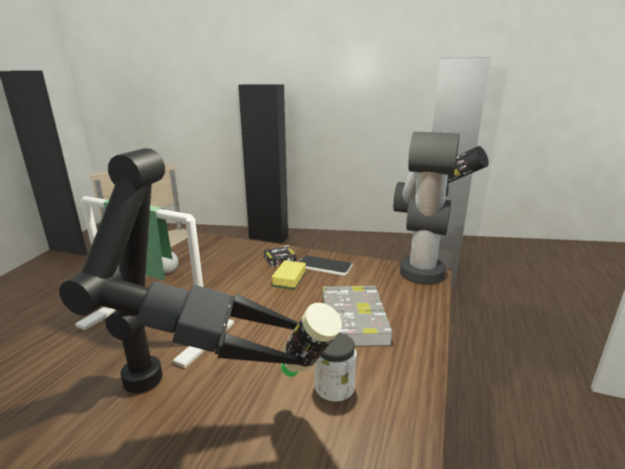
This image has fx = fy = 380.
deeper of the box @ (280, 255) and the jar @ (337, 369): box
estimated 3D distance, the box @ (280, 255) to the bottle @ (312, 337) (millimetres): 639
the bottle @ (312, 337) camera depth (millimetres): 533
camera-to-book @ (359, 314) distance (millimetres): 858
camera range to the spot at pixel (277, 403) (millimetres): 664
